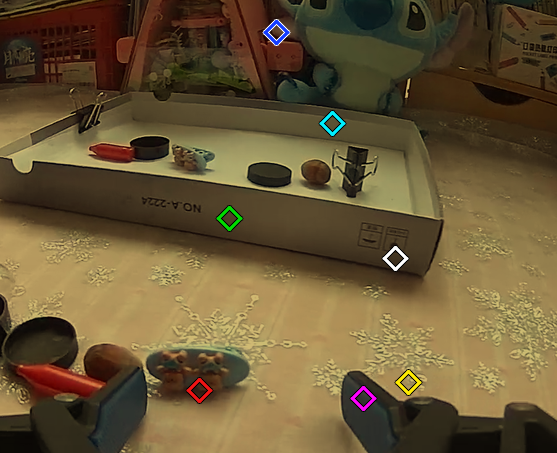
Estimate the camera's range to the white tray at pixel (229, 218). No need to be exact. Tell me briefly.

0.26m.

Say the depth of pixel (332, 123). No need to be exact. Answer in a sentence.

I'd say 0.45m.

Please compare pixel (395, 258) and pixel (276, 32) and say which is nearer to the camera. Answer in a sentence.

Pixel (395, 258) is closest.

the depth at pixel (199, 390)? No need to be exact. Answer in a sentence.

It's about 0.17m away.

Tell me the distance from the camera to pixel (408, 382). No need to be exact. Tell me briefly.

0.18m, roughly.

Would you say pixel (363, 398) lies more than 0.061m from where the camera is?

Yes.

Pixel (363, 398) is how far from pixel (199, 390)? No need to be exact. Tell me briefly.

Around 0.08m.

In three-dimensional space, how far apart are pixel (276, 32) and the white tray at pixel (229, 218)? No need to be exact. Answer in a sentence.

They're about 0.33m apart.

